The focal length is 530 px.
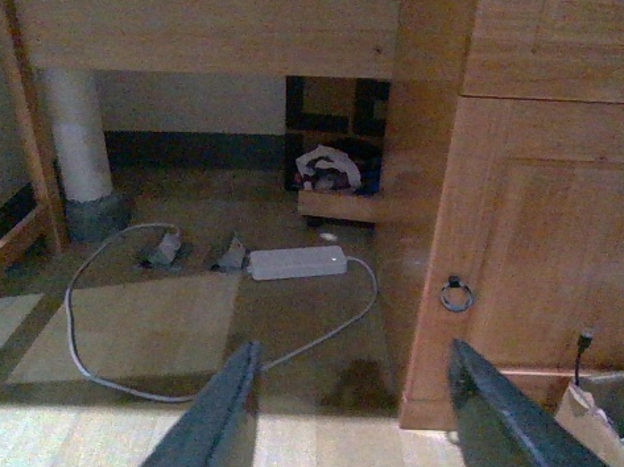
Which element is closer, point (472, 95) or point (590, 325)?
point (472, 95)

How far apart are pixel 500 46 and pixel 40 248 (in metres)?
1.060

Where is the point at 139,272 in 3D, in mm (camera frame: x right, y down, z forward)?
(-374, 84, 1128)

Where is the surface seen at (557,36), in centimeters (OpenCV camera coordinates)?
(24.3, -19.5, 52.3)

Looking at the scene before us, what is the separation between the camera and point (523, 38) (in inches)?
20.67

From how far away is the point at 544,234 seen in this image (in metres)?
0.643

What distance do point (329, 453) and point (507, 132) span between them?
507 millimetres

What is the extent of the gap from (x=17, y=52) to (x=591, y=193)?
3.467 ft

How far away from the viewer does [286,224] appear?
4.353 ft

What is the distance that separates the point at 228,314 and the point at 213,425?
967 mm

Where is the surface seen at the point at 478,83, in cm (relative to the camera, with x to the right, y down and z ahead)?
(17.3, -15.6, 55.1)

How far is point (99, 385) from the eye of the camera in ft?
2.796

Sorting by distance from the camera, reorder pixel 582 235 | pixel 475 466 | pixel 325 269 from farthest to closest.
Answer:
pixel 325 269 → pixel 582 235 → pixel 475 466

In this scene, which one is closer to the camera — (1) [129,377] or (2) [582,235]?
(2) [582,235]

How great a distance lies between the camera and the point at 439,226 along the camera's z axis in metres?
0.630

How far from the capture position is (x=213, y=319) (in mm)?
1006

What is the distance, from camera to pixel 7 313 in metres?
0.990

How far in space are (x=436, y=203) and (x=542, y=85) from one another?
0.574 feet

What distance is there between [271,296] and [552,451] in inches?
39.88

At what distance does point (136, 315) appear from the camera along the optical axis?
3.313ft

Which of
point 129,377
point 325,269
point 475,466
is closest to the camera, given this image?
point 475,466

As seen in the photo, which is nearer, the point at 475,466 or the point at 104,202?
the point at 475,466

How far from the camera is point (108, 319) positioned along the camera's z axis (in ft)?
3.271
